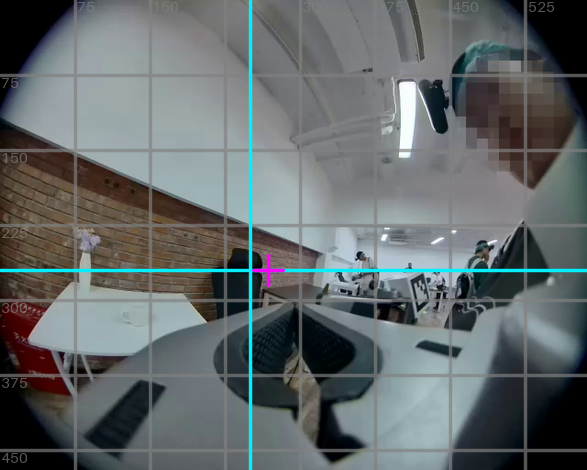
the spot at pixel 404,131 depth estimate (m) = 1.30
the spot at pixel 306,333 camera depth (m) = 0.09
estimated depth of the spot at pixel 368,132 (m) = 1.46
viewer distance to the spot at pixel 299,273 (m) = 2.46
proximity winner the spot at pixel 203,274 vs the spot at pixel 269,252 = spot at pixel 203,274
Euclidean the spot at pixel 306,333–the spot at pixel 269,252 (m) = 1.71
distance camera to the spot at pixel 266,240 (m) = 1.71
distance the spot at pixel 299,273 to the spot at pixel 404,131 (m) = 2.77
